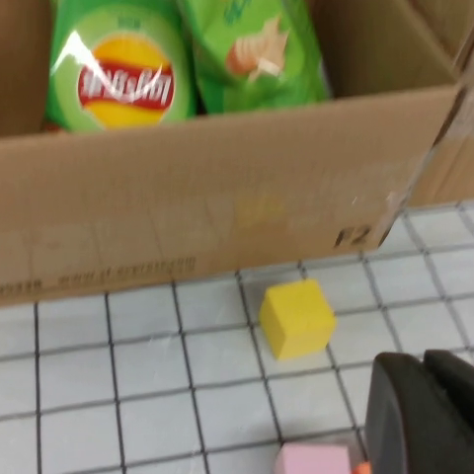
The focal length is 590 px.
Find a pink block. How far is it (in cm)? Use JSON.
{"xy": [297, 458], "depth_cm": 33.6}
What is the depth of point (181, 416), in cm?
38.6
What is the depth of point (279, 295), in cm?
40.1
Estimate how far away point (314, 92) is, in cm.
44.4
